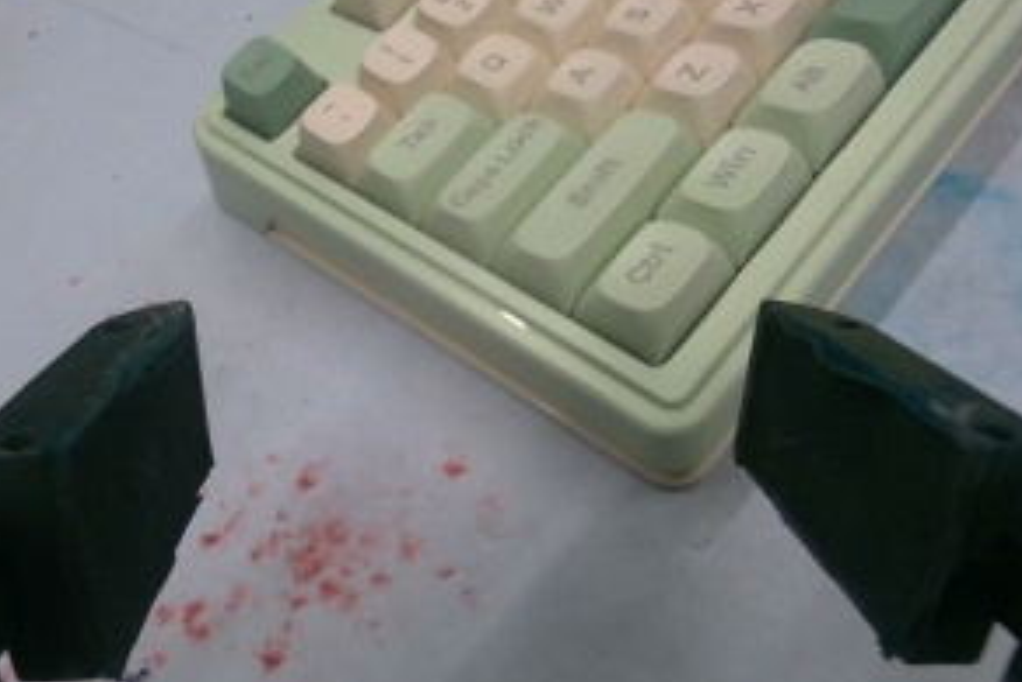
Query: Which side of the Ctrl key at (x=663, y=281), right or left from the camera's view, is nearer to the green key at (x=271, y=85) for a hand to reach in?
Result: left
Query: Reading this image like a line of English text, which would you reach first, the green key at (x=271, y=85) or the Ctrl key at (x=663, y=281)?
Result: the green key
